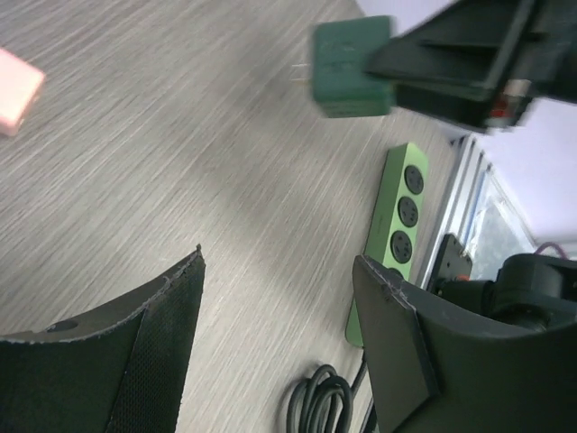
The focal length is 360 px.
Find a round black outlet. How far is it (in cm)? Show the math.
Position in the image: (401, 247)
Endpoints: (401, 231), (401, 262)
Size in pixels = 262 - 231 = 31 px
Physical size ≈ 3.4 cm
Distance from the camera = focal length * physical size / size in pixels = 360 * 3.4 / 31 = 39.5 cm
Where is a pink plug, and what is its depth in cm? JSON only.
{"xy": [21, 78], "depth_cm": 20.1}
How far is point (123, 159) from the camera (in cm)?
25.2
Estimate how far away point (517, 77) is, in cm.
19.3
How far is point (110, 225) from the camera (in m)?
0.24
